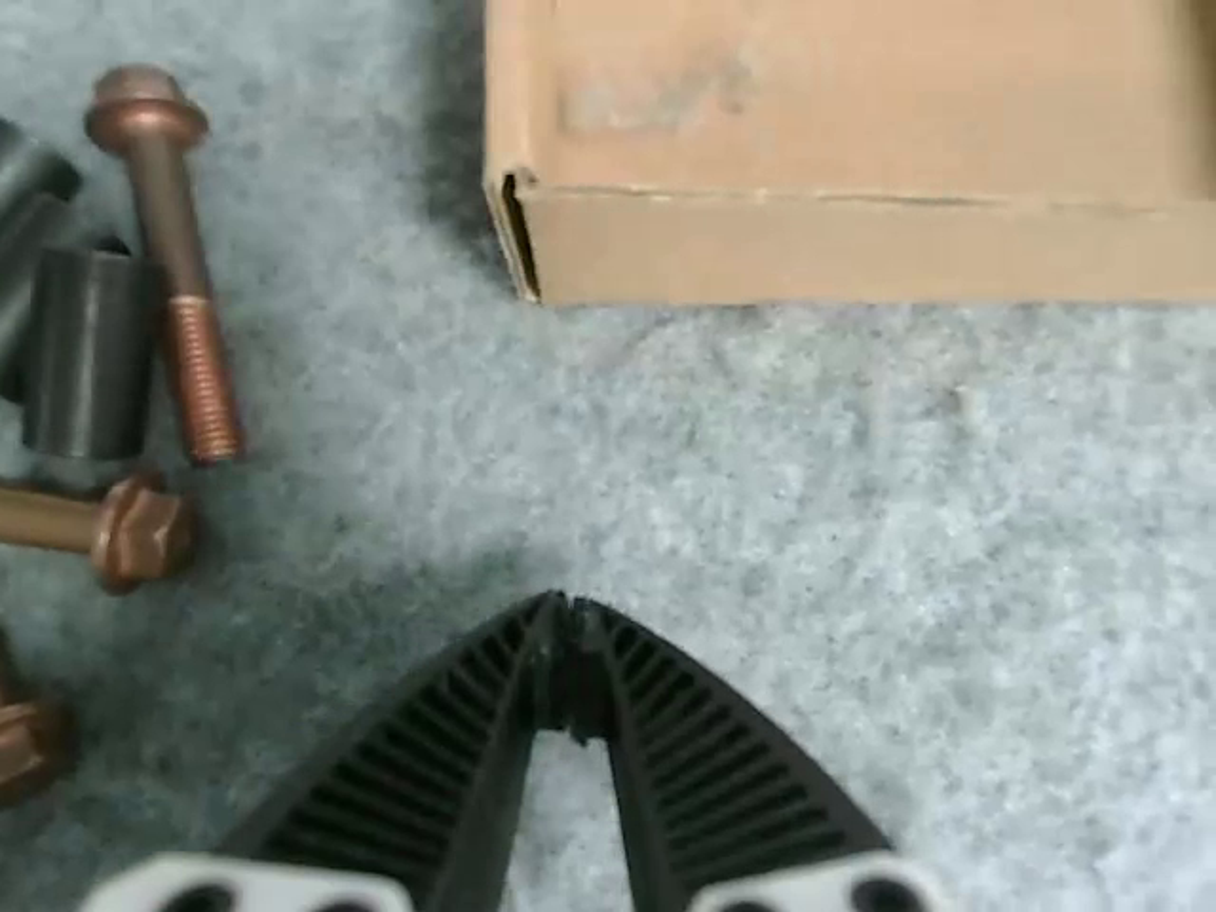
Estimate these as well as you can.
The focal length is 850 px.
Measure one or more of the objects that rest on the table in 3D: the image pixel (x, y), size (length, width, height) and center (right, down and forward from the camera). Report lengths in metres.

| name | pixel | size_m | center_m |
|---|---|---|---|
| dark metal cylinder | [94, 337] | [0.033, 0.019, 0.015] | [-0.085, -0.016, 0.146] |

